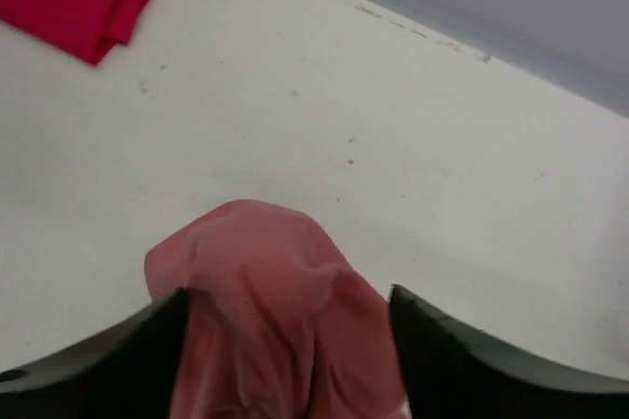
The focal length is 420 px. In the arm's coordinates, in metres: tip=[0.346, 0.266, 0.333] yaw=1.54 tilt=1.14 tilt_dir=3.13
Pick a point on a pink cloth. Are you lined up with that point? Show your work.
Pink cloth: pixel (283, 370)
Going straight down, the gripper lands at: (290, 287)
Offset right in the image ≈ -0.003 m
Offset up in the image ≈ -0.029 m
Image right, in the arm's axes = (cos(yaw), sin(yaw)) = (cos(1.54), sin(1.54)) = (0.031, 1.000)
Image up, in the arm's axes = (-sin(yaw), cos(yaw)) = (-1.000, 0.031)
Move = offset right × image right + offset up × image up = -0.003 × (0.031, 1.000) + (-0.029) × (-1.000, 0.031) = (0.029, -0.004) m
New position = tip + move = (0.346, 0.266) + (0.029, -0.004) = (0.375, 0.262) m
Distance to move = √(0.029² + (-0.004)²) = 0.029 m
Lined up (within 0.02 m)? 0.029 ≥ 0.02, so no
